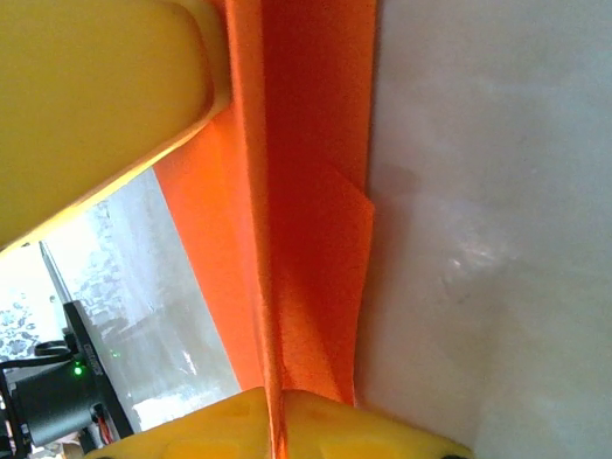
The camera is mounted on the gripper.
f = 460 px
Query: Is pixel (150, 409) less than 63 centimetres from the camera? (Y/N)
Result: Y
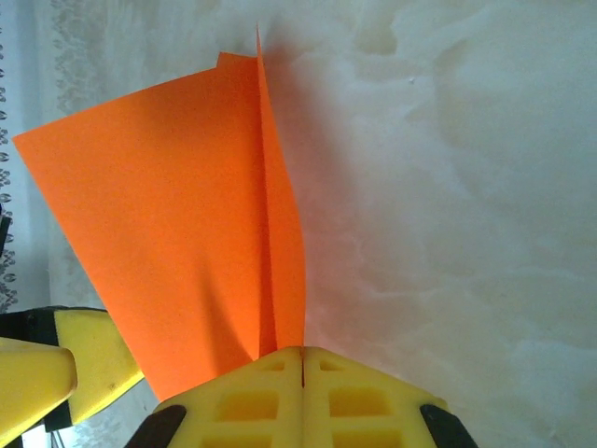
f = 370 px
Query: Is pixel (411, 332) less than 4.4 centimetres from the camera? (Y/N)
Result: N
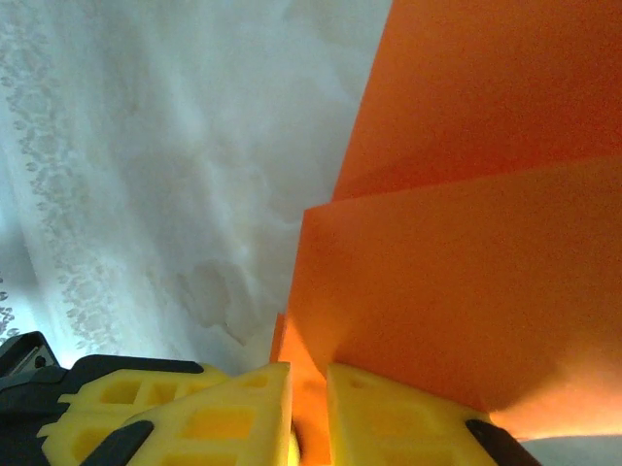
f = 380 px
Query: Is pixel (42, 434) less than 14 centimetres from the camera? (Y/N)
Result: Y
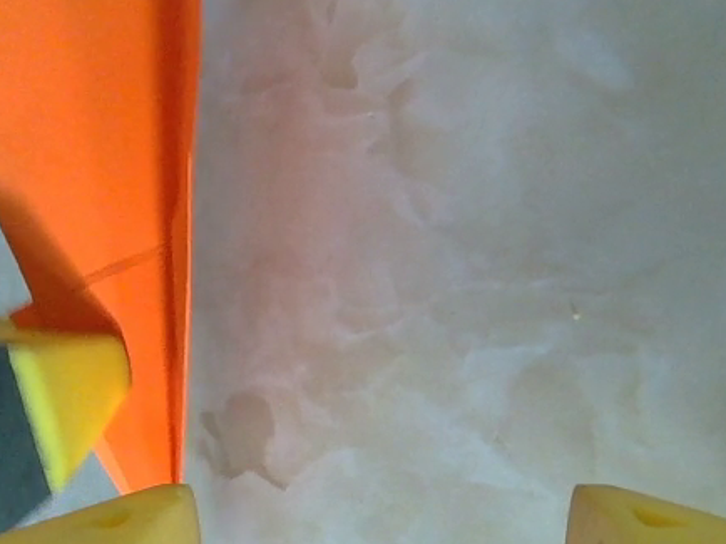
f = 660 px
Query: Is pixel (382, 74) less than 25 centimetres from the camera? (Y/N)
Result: Y
